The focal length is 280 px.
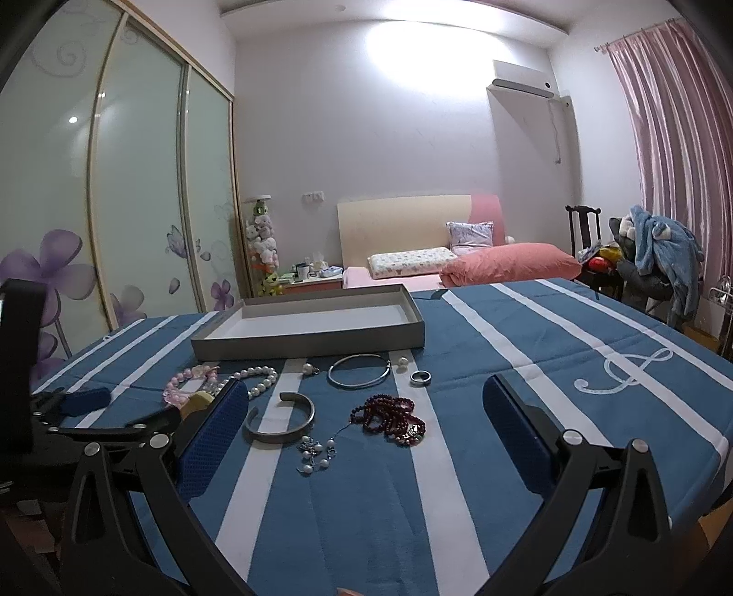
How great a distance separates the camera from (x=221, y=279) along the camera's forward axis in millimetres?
1901

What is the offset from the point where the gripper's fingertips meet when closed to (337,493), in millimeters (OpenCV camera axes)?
(-20, 95, 27)

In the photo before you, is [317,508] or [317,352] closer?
[317,508]

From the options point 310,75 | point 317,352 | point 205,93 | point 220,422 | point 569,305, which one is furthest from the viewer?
point 310,75

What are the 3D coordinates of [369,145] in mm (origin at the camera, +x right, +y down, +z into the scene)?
(24, -1314, 2203)

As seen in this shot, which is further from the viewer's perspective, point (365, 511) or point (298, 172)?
point (298, 172)

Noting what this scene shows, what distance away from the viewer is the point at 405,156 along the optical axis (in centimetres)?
223.9

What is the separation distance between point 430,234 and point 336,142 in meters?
1.150

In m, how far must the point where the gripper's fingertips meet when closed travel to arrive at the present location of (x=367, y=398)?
0.145

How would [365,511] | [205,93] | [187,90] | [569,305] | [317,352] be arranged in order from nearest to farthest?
[365,511] < [317,352] < [569,305] < [187,90] < [205,93]

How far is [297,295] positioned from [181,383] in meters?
0.291

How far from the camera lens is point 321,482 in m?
0.166

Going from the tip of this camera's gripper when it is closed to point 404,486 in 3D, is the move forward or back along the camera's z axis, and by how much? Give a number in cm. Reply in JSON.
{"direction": "forward", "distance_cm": 2.8}

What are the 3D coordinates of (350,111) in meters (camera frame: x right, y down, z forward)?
(-0.142, -1.646, 2.111)

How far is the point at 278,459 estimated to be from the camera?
0.615ft

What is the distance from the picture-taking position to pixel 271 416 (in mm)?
241

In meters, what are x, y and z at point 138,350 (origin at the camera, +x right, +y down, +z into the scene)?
(-0.432, 0.101, 0.399)

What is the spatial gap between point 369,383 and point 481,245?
2.254 metres

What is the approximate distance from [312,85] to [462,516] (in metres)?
2.856

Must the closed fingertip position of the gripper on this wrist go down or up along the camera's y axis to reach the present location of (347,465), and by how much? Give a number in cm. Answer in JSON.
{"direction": "down", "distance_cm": 8.6}

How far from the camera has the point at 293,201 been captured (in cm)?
229.6

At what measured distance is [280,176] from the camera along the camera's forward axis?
223.3cm

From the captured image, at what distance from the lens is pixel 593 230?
2.035m

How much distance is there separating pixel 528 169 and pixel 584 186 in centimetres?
73.6

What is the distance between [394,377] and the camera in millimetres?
292

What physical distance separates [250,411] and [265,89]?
2.836 metres
